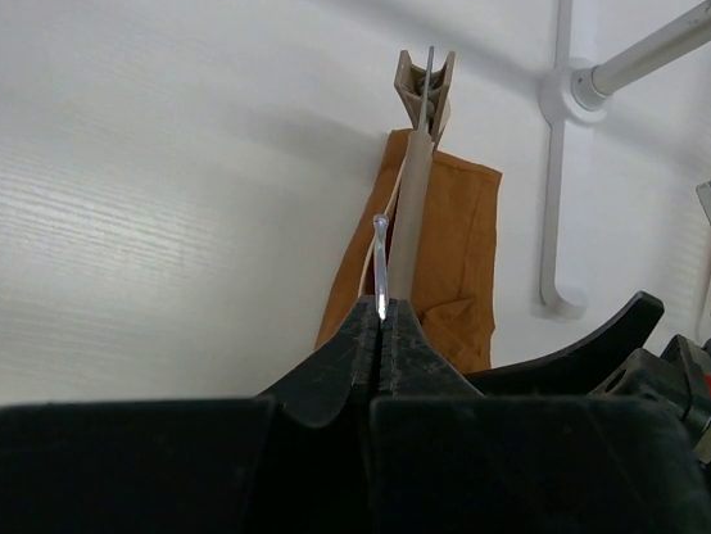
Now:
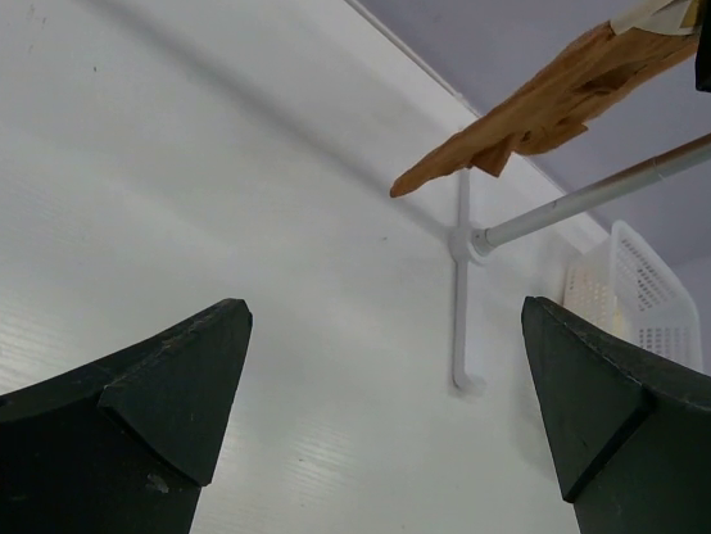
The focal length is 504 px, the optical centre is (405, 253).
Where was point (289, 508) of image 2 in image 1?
hidden
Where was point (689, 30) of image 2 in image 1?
moved
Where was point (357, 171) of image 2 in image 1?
[387, 0]
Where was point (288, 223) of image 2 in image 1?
[280, 95]
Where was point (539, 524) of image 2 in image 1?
hidden
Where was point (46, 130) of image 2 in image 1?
out of view
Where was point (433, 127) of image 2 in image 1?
out of view
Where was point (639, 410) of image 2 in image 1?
on the gripper
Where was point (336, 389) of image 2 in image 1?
hidden
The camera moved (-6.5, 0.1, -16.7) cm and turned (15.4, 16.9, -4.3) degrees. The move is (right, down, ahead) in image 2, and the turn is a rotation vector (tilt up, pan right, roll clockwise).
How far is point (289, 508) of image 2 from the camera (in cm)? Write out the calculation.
Same point in image 1: hidden, so can't triangulate
Depth: about 40.7 cm
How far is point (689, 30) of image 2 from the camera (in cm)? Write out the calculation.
Same point in image 1: it moved, so can't triangulate
Depth: about 32.1 cm
